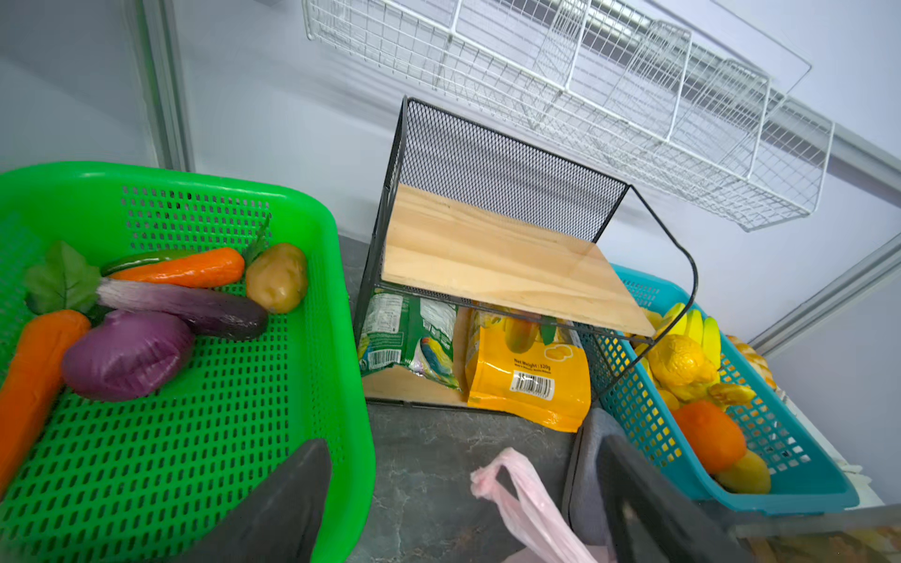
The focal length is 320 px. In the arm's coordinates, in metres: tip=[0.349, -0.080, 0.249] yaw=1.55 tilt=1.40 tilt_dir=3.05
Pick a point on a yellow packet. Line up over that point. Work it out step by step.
Yellow packet: pixel (536, 385)
Spot straight below the gripper: below the picture
Offset right in the picture ~ 0.153 m
Offset up in the picture ~ 0.158 m
Picture right, in the arm's axes = (cos(yaw), sin(yaw)) = (cos(1.55), sin(1.55)) = (0.021, 1.000)
Picture up, in the arm's axes = (-sin(yaw), cos(yaw)) = (-1.000, 0.021)
Move = offset right * picture right + offset up * picture up = 0.153 * (0.021, 1.000) + 0.158 * (-1.000, 0.021) = (-0.155, 0.156) m
New position = tip + move = (0.349, -0.080) + (-0.155, 0.156) = (0.194, 0.076) m
Distance to move = sqrt((-0.155)**2 + 0.156**2) = 0.220 m
Lined up already (within 0.02 m)? 0.220 >= 0.02, so no
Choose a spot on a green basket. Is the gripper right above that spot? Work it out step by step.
Green basket: pixel (133, 475)
Spot straight below the gripper: below the picture
Offset right in the picture ~ -0.166 m
Offset up in the picture ~ 0.063 m
Picture right, in the arm's axes = (cos(yaw), sin(yaw)) = (cos(1.55), sin(1.55)) = (0.021, 1.000)
Picture up, in the arm's axes = (-sin(yaw), cos(yaw)) = (-1.000, 0.021)
Move = offset right * picture right + offset up * picture up = -0.166 * (0.021, 1.000) + 0.063 * (-1.000, 0.021) = (-0.066, -0.165) m
New position = tip + move = (0.349, -0.080) + (-0.066, -0.165) = (0.283, -0.245) m
Distance to move = sqrt((-0.066)**2 + (-0.165)**2) = 0.178 m
Lined up (within 0.02 m)? 0.178 >= 0.02, so no
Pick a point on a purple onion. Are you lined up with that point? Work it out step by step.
Purple onion: pixel (136, 350)
Spot straight below the gripper: below the picture
Offset right in the picture ~ -0.193 m
Offset up in the picture ~ 0.120 m
Picture right, in the arm's axes = (cos(yaw), sin(yaw)) = (cos(1.55), sin(1.55)) = (0.021, 1.000)
Picture up, in the arm's axes = (-sin(yaw), cos(yaw)) = (-1.000, 0.021)
Move = offset right * picture right + offset up * picture up = -0.193 * (0.021, 1.000) + 0.120 * (-1.000, 0.021) = (-0.124, -0.190) m
New position = tip + move = (0.349, -0.080) + (-0.124, -0.190) = (0.225, -0.270) m
Distance to move = sqrt((-0.124)**2 + (-0.190)**2) = 0.227 m
Lined up (within 0.02 m)? 0.227 >= 0.02, so no
